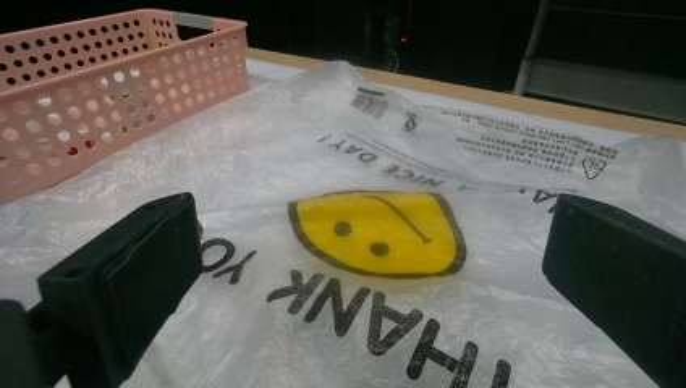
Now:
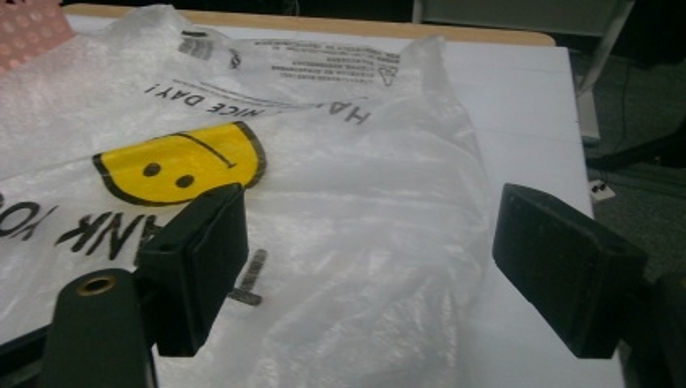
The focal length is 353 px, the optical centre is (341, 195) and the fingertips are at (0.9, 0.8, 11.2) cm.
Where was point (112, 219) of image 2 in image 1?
[326, 283]
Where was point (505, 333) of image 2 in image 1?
out of view
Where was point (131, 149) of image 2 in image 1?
[326, 204]
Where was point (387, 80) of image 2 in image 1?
[590, 172]
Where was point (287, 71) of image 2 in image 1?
[472, 145]
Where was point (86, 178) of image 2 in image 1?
[277, 225]
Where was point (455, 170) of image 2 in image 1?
out of view
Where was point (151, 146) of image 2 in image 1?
[346, 204]
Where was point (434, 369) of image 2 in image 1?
out of view
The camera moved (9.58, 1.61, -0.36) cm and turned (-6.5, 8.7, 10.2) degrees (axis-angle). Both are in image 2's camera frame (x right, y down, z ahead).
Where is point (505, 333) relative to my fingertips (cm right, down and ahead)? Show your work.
Same point in image 1: out of view, so can't triangulate
Depth: about 15.7 cm
Right of the camera = (x - centre x) * depth / focal length = (505 - 341) * 15.7 / 353 = 7.3 cm
Down from the camera = (y - centre y) * depth / focal length = (333 - 195) * 15.7 / 353 = 6.1 cm
Offset = (right, down, depth) - fingertips = (7.3, 6.1, 15.7) - (0.9, 0.8, 11.2) = (6.4, 5.3, 4.5) cm
Is that point where the fingertips would close? no
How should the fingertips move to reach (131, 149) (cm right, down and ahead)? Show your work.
Same point in image 1: (326, 204)
Lens distortion: small
With the camera's turn undone = (326, 204) rotated by (6.5, -8.7, -10.2) degrees = (270, 171)
Shift in x = 270 - 131 = 139 px
Pixels from centre = 270 - 341 = -71 px
Depth = (focal length * move right - pixels from centre * move ahead) / shift = (353 * 9.58 - (-71) * (-0.36)) / 139 = (3381.74 - 25.56) / 139 = 3356.18 / 139 = 24.1 cm
Right of the camera: about -14.5 cm
Down from the camera: about -3.2 cm
Offset = (right, down, depth) - fingertips = (-14.5, -3.2, 24.1) - (0.9, 0.8, 11.2) = (-15.4, -4.0, 12.9) cm
Is that point where the fingertips would close? no
